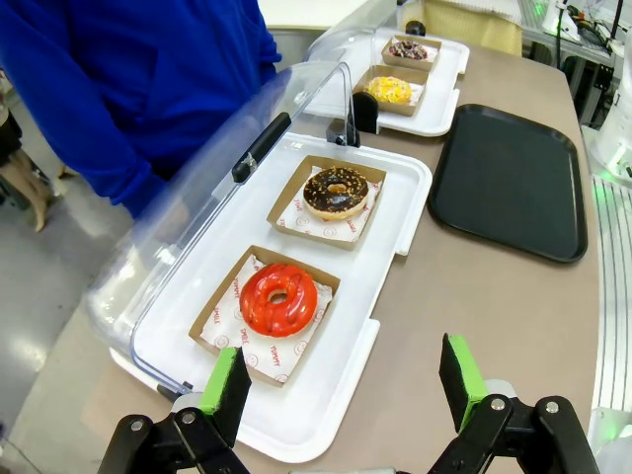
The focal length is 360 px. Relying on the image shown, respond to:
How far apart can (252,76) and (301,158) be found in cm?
20.6

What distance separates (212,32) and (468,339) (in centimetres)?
59.2

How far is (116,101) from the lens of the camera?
0.464 m

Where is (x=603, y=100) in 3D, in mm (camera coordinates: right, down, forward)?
(1421, -701, 1251)

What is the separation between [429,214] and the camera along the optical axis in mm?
506

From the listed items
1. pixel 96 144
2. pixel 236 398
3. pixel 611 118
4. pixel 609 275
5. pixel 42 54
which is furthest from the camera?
pixel 611 118

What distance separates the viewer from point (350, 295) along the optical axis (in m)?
0.434

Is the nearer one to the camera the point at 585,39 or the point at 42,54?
the point at 42,54

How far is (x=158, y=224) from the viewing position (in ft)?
0.975

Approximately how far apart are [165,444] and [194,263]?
1.400 ft

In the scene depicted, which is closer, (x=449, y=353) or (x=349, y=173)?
(x=449, y=353)

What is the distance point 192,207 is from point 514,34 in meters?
1.122

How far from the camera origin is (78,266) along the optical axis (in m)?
1.724

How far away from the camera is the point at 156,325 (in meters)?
0.437

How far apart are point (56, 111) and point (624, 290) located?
3.310ft

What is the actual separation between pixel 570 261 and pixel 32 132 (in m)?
4.312

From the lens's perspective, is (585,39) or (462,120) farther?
(585,39)

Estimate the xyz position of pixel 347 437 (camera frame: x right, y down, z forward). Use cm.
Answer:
(3.3, 20.7, 34.0)

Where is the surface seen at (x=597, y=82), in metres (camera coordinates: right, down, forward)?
(1.321, -0.749, 1.176)

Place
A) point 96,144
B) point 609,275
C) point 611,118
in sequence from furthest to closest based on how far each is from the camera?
point 611,118 > point 609,275 > point 96,144

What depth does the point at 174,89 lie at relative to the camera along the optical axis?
1.665 feet

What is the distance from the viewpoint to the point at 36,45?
30.4 centimetres

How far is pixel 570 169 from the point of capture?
0.543 metres
